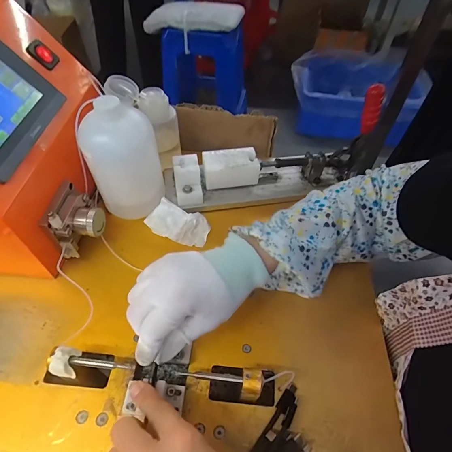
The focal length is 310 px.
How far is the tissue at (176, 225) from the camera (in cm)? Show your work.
Opposite edges: (147, 216), (205, 242)
True size ≈ 7.9 cm
Size in the image = √((205 − 147)² + (242 − 216)²) = 64 px
Distance from the camera = focal length × true size / size in the image = 310 × 7.9 / 64 = 38.3 cm
